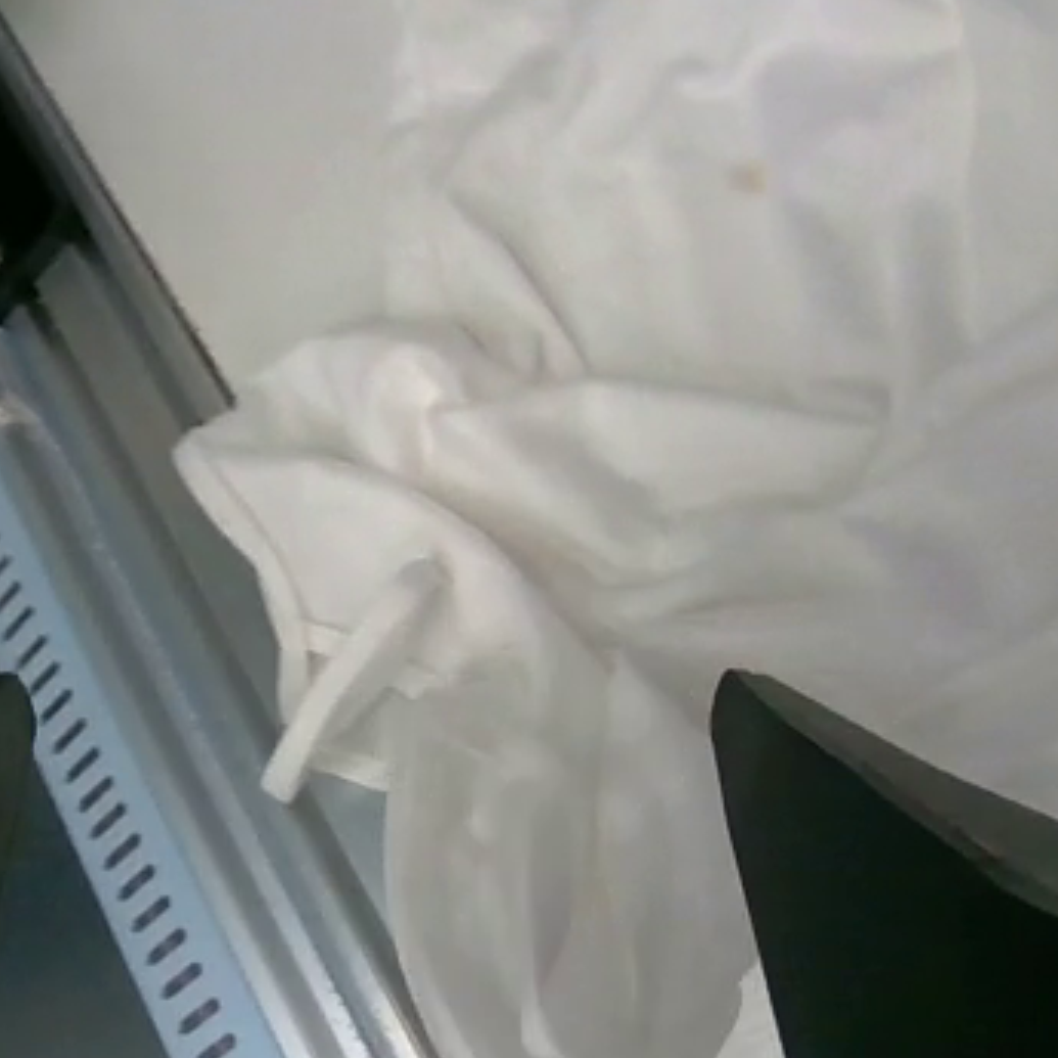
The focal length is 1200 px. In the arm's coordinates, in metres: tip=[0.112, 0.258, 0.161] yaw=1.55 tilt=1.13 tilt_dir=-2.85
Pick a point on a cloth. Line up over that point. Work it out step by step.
Cloth: pixel (860, 338)
Spot straight below the gripper: (729, 727)
Error right in the picture ≈ 0.033 m
Error up in the picture ≈ 0.085 m
Picture right, in the arm's axes = (cos(yaw), sin(yaw)) = (cos(1.55), sin(1.55)) = (0.021, 1.000)
Picture up, in the arm's axes = (-sin(yaw), cos(yaw)) = (-1.000, 0.021)
Move = error right × picture right + error up × picture up = 0.033 × (0.021, 1.000) + 0.085 × (-1.000, 0.021) = (-0.084, 0.035) m
Goal = tip + move = (0.112, 0.258) + (-0.084, 0.035) = (0.028, 0.293) m
Length of the move = √((-0.084)² + 0.035²) = 0.091 m
Lined up already (within 0.02 m)? 0.091 ≥ 0.02, so no
